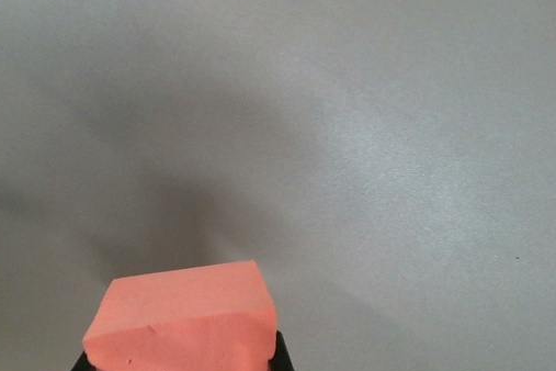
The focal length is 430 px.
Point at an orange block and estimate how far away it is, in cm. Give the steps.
Pixel: (178, 341)
Opposite edges: (89, 358), (269, 358)
Size in the image = 269 - 89 = 180 px
Real size ≈ 5.6 cm
Distance = focal length · real size / size in the image = 430 · 5.6 / 180 = 13.4 cm
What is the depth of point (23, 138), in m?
0.271
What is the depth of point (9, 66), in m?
0.264
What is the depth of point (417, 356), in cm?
25.7
